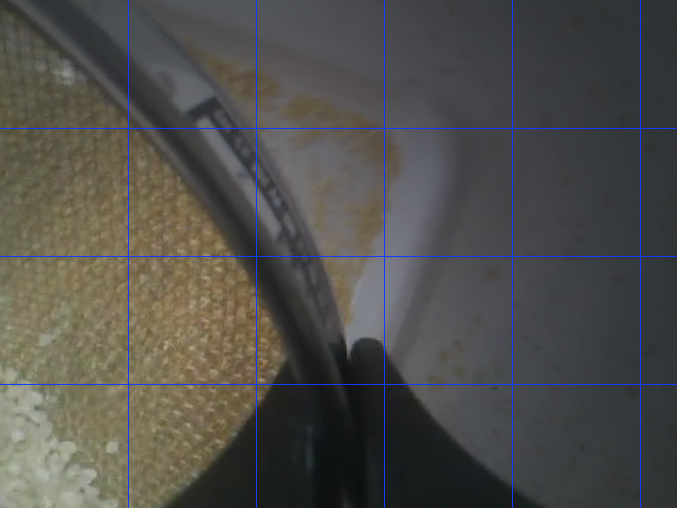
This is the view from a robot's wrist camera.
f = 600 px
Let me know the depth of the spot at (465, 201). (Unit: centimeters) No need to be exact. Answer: 19 cm
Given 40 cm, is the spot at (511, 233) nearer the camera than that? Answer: Yep
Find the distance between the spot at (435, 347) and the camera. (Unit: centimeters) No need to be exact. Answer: 20 cm
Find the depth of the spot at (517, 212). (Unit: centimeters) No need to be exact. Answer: 19 cm
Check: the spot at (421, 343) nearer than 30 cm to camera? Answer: Yep
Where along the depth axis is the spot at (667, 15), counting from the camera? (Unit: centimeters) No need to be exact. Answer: 18 cm
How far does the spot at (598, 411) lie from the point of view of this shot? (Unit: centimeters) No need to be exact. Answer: 20 cm
